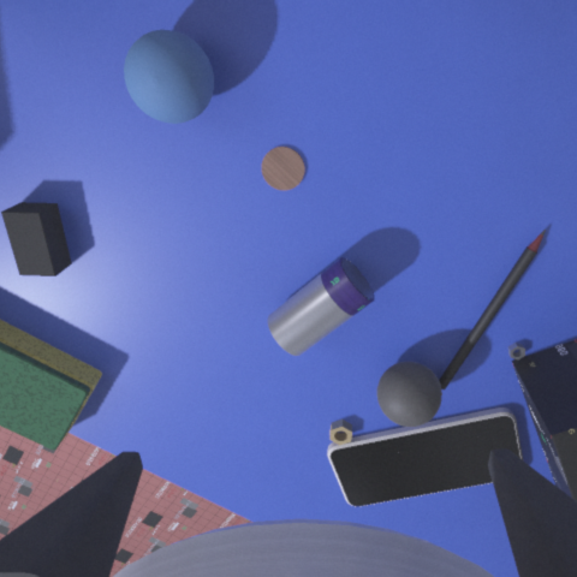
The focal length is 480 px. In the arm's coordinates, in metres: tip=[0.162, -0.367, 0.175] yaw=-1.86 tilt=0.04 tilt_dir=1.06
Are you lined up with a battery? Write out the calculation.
Battery: pixel (320, 307)
Going straight down, the gripper lands at: (331, 234)
Gap right in the image ~ -0.006 m
Gap up in the image ~ -0.033 m
Image right, in the arm's axes = (cos(yaw), sin(yaw)) = (cos(-1.86), sin(-1.86)) = (-0.285, -0.958)
Image up, in the arm's axes = (-sin(yaw), cos(yaw)) = (0.958, -0.285)
Move = gap right * image right + gap up * image up = -0.006 * (-0.285, -0.958) + (-0.033) * (0.958, -0.285) = (-0.030, 0.015) m
Target = tip + move = (0.162, -0.367) + (-0.030, 0.015) = (0.132, -0.352) m
Length of the move = sqrt((-0.030)**2 + 0.015**2) = 0.034 m
Lined up (within 0.02 m)? 0.034 >= 0.02, so no
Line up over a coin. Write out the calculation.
Coin: pixel (283, 168)
Going straight down, the gripper lands at: (331, 234)
Gap right in the image ~ -0.028 m
Gap up in the image ~ 0.041 m
Image right, in the arm's axes = (cos(yaw), sin(yaw)) = (cos(-1.86), sin(-1.86)) = (-0.285, -0.958)
Image up, in the arm's axes = (-sin(yaw), cos(yaw)) = (0.958, -0.285)
Move = gap right * image right + gap up * image up = -0.028 * (-0.285, -0.958) + 0.041 * (0.958, -0.285) = (0.047, 0.015) m
Target = tip + move = (0.162, -0.367) + (0.047, 0.015) = (0.209, -0.352) m
Length of the move = sqrt(0.047**2 + 0.015**2) = 0.049 m
Already lined up (within 0.02 m)? 0.049 >= 0.02, so no
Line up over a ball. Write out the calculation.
Ball: pixel (409, 393)
Going straight down, the gripper lands at: (331, 234)
Gap right in the image ~ 0.049 m
Gap up in the image ~ -0.091 m
Image right, in the arm's axes = (cos(yaw), sin(yaw)) = (cos(-1.86), sin(-1.86)) = (-0.285, -0.958)
Image up, in the arm's axes = (-sin(yaw), cos(yaw)) = (0.958, -0.285)
Move = gap right * image right + gap up * image up = 0.049 * (-0.285, -0.958) + (-0.091) * (0.958, -0.285) = (-0.101, -0.021) m
Target = tip + move = (0.162, -0.367) + (-0.101, -0.021) = (0.061, -0.388) m
Length of the move = sqrt((-0.101)**2 + (-0.021)**2) = 0.103 m
Already lined up (within 0.02 m)? 0.103 >= 0.02, so no
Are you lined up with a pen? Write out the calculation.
Pen: pixel (491, 310)
Going straight down, the gripper lands at: (331, 234)
Gap right in the image ~ 0.102 m
Gap up in the image ~ -0.048 m
Image right, in the arm's axes = (cos(yaw), sin(yaw)) = (cos(-1.86), sin(-1.86)) = (-0.285, -0.958)
Image up, in the arm's axes = (-sin(yaw), cos(yaw)) = (0.958, -0.285)
Move = gap right * image right + gap up * image up = 0.102 * (-0.285, -0.958) + (-0.048) * (0.958, -0.285) = (-0.075, -0.084) m
Target = tip + move = (0.162, -0.367) + (-0.075, -0.084) = (0.087, -0.451) m
Length of the move = sqrt((-0.075)**2 + (-0.084)**2) = 0.113 m
Lined up (within 0.02 m)? 0.113 >= 0.02, so no
